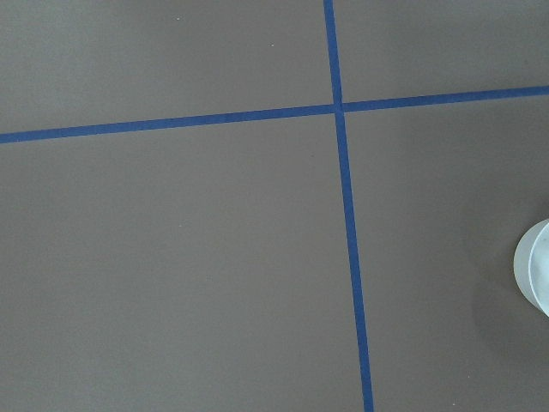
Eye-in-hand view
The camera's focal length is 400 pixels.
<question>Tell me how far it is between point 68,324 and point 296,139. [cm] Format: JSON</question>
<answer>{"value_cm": 31.3}</answer>
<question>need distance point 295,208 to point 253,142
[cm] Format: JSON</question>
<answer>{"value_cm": 8.4}</answer>
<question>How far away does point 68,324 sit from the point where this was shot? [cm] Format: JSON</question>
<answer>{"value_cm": 42.2}</answer>
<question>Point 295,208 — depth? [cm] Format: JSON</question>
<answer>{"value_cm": 42.6}</answer>
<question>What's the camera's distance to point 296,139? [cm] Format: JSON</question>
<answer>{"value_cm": 42.9}</answer>
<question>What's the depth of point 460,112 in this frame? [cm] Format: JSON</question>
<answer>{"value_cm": 43.0}</answer>
